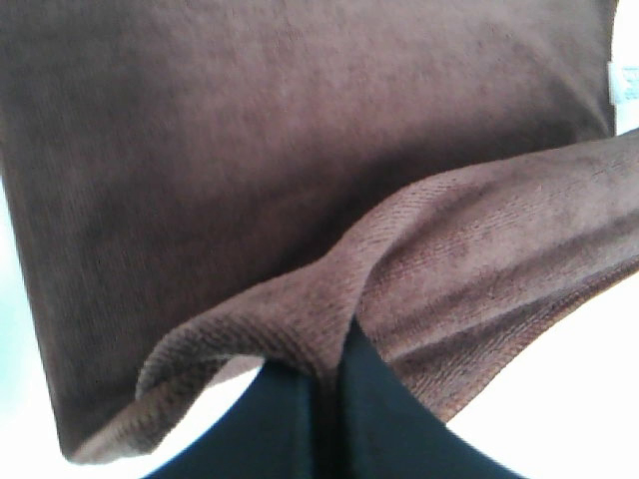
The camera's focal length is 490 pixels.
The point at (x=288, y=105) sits 20.4 centimeters from the camera.
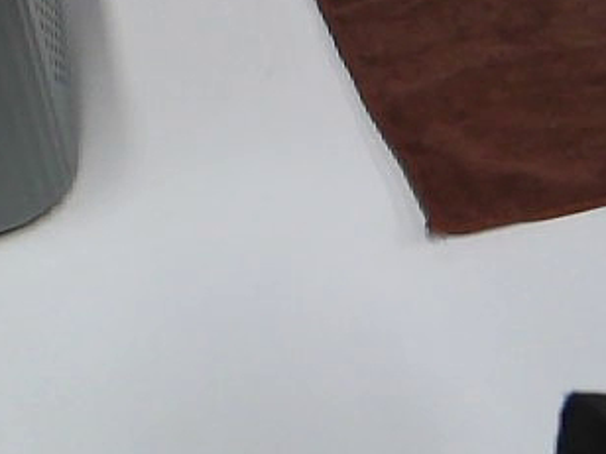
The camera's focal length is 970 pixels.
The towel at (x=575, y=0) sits 57.7 centimeters from the camera.
